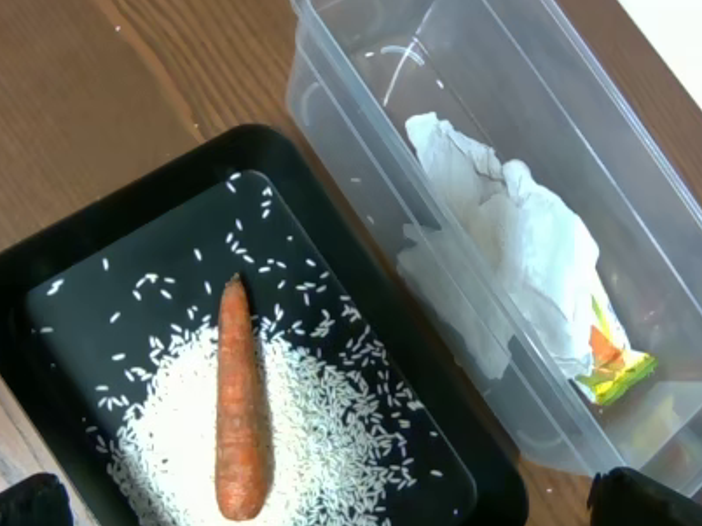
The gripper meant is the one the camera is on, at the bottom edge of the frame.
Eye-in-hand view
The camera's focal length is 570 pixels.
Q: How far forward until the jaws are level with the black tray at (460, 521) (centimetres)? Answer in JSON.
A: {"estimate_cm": 17.4}
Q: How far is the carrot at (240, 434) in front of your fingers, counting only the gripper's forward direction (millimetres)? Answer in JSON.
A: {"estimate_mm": 161}
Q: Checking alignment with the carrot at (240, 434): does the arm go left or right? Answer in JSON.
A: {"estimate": "left"}
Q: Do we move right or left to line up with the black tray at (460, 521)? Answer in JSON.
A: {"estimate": "right"}
